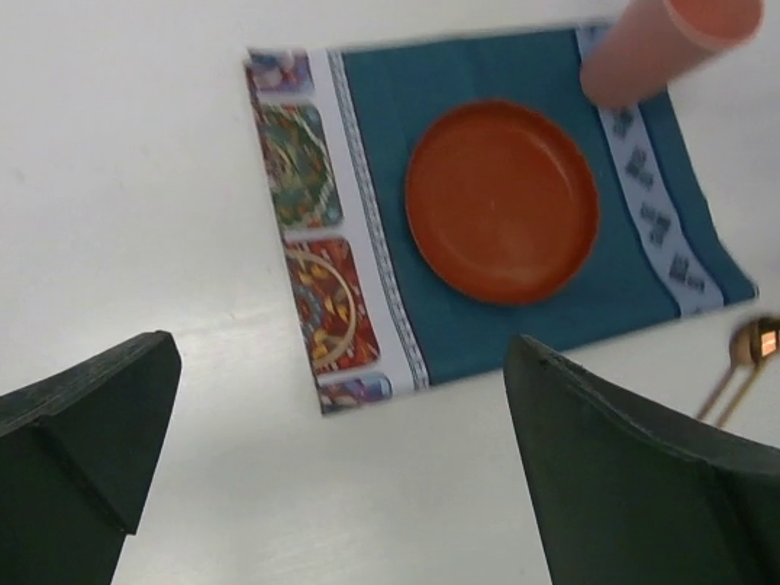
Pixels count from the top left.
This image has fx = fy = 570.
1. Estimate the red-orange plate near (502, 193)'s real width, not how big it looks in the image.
166 mm
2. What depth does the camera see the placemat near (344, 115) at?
472 mm
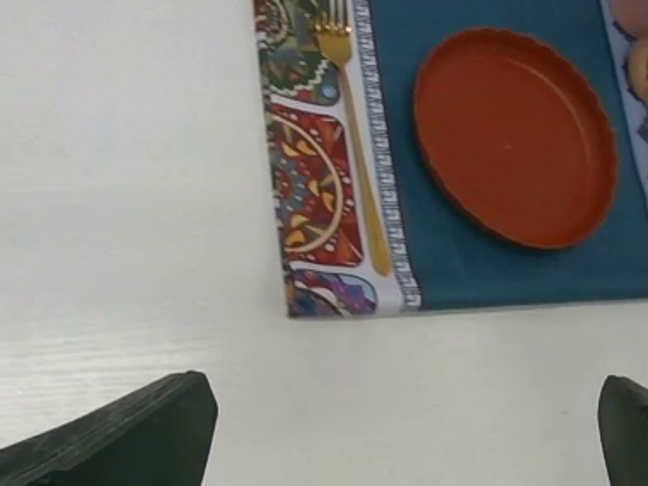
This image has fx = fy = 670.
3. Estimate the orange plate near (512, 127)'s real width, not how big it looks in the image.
175 mm
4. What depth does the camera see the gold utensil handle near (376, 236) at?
430 mm
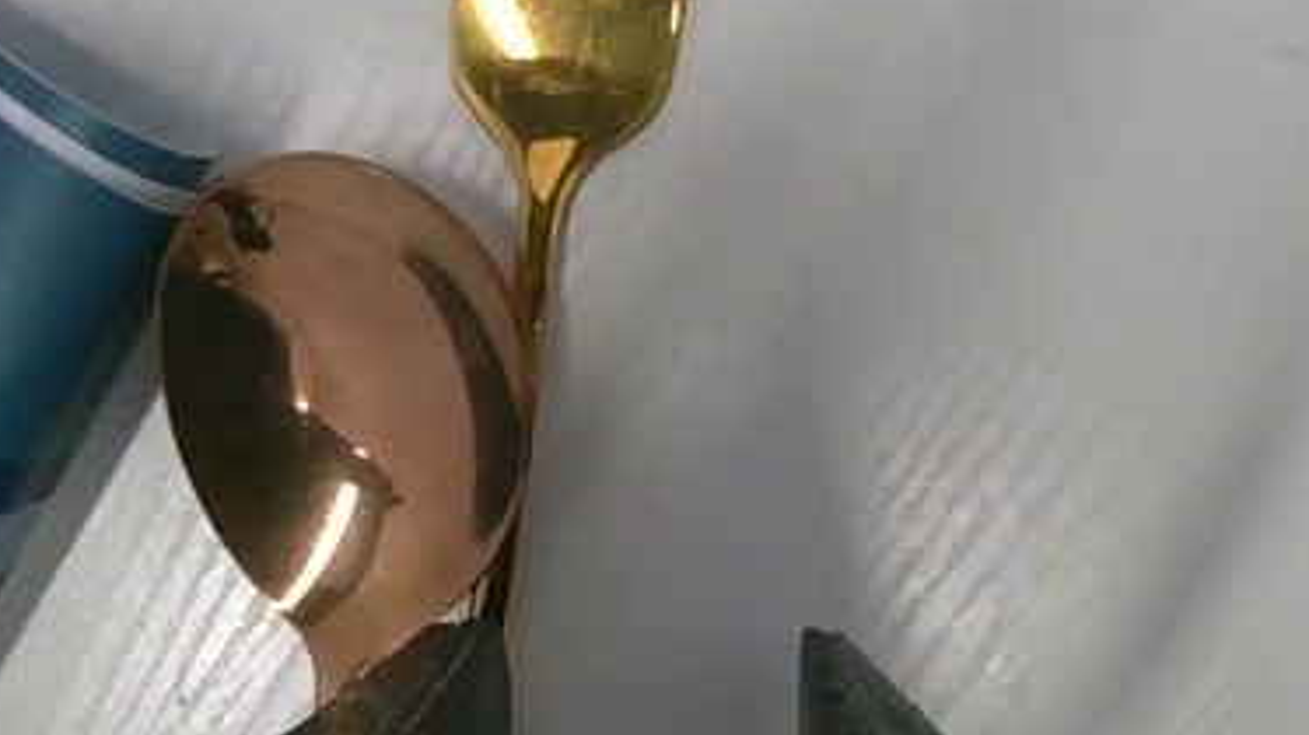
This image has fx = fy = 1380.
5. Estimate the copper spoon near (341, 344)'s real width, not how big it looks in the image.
35 mm
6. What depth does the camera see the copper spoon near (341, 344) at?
125 mm
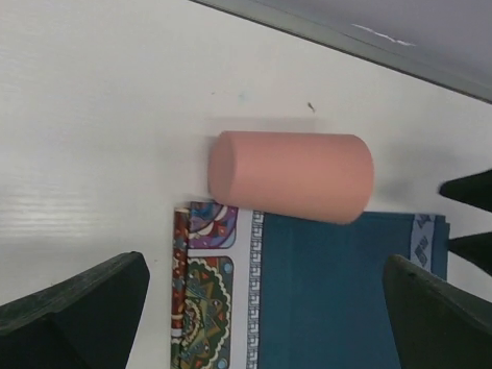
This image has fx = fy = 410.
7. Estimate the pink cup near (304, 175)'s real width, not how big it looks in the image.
69 mm
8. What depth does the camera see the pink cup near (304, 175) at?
335 mm
